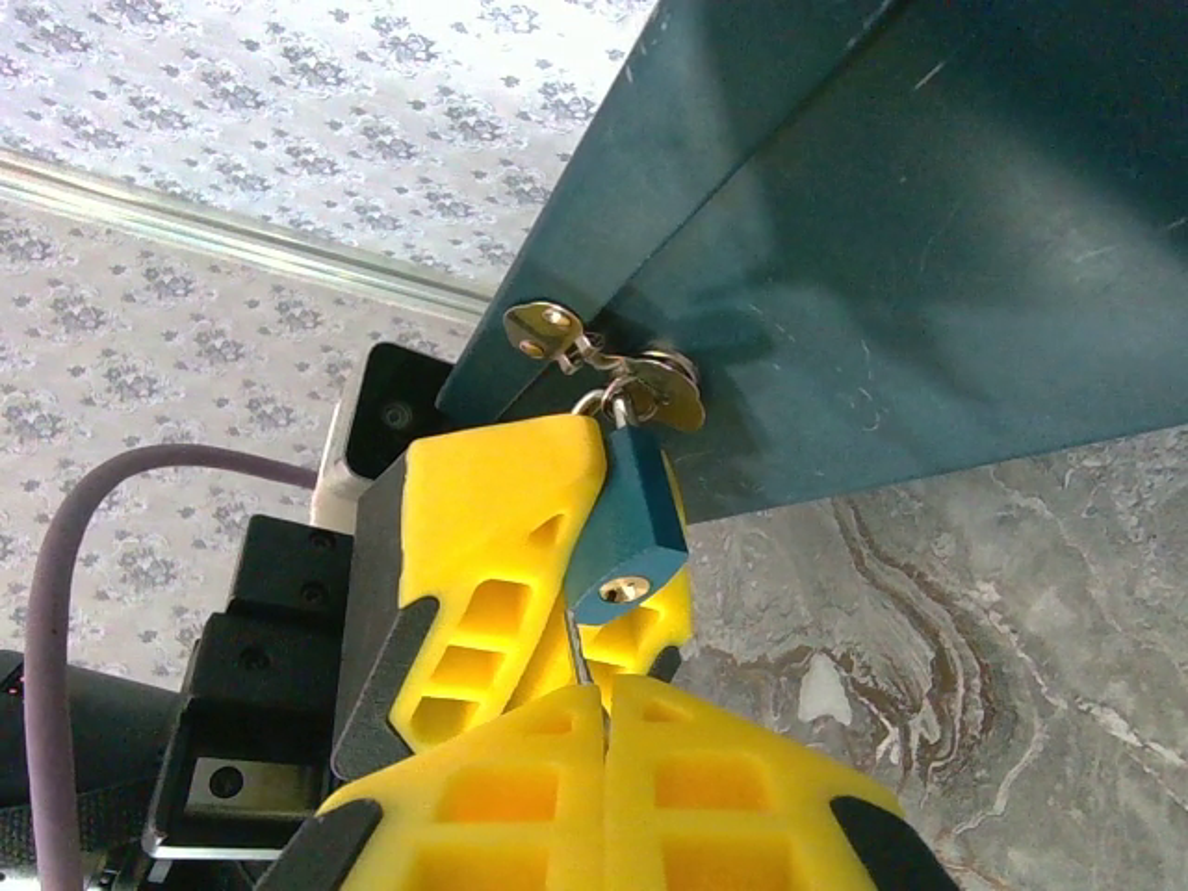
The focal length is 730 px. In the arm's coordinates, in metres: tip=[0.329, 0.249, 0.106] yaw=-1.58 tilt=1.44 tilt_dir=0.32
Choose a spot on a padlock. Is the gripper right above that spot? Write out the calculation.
Padlock: at (622, 511)
Spot straight below the gripper: (1109, 797)
Error right in the picture ≈ 0.007 m, ignoring height (the point only appears left of the landing spot because of the viewpoint)
Error up in the picture ≈ 0.030 m
Picture right, in the arm's axes = (cos(yaw), sin(yaw)) = (cos(-1.58), sin(-1.58)) = (-0.009, -1.000)
Picture up, in the arm's axes = (-sin(yaw), cos(yaw)) = (1.000, -0.009)
Move = error right × picture right + error up × picture up = 0.007 × (-0.009, -1.000) + 0.030 × (1.000, -0.009) = (0.030, -0.007) m
New position = tip + move = (0.329, 0.249) + (0.030, -0.007) = (0.359, 0.242) m
Length of the move = √(0.030² + (-0.007)²) = 0.031 m
Lined up (within 0.02 m)? 0.031 ≥ 0.02, so no
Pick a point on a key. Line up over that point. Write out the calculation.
Key: at (580, 650)
Spot straight below the gripper: (1109, 797)
Error right in the picture ≈ -0.018 m
Error up in the picture ≈ 0.019 m
Picture right, in the arm's axes = (cos(yaw), sin(yaw)) = (cos(-1.58), sin(-1.58)) = (-0.009, -1.000)
Picture up, in the arm's axes = (-sin(yaw), cos(yaw)) = (1.000, -0.009)
Move = error right × picture right + error up × picture up = -0.018 × (-0.009, -1.000) + 0.019 × (1.000, -0.009) = (0.019, 0.018) m
New position = tip + move = (0.329, 0.249) + (0.019, 0.018) = (0.348, 0.267) m
Length of the move = √(0.019² + 0.018²) = 0.026 m
Lined up before the move (within 0.02 m)? 0.026 ≥ 0.02, so no
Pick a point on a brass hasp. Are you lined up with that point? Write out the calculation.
Brass hasp: at (604, 362)
Spot straight below the gripper: (1109, 797)
Error right in the picture ≈ 0.014 m, ignoring height (the point only appears left of the landing spot because of the viewpoint)
Error up in the picture ≈ 0.054 m
Picture right, in the arm's axes = (cos(yaw), sin(yaw)) = (cos(-1.58), sin(-1.58)) = (-0.009, -1.000)
Picture up, in the arm's axes = (-sin(yaw), cos(yaw)) = (1.000, -0.009)
Move = error right × picture right + error up × picture up = 0.014 × (-0.009, -1.000) + 0.054 × (1.000, -0.009) = (0.054, -0.014) m
New position = tip + move = (0.329, 0.249) + (0.054, -0.014) = (0.383, 0.235) m
Length of the move = √(0.054² + (-0.014)²) = 0.056 m
Lined up (within 0.02 m)? 0.056 ≥ 0.02, so no
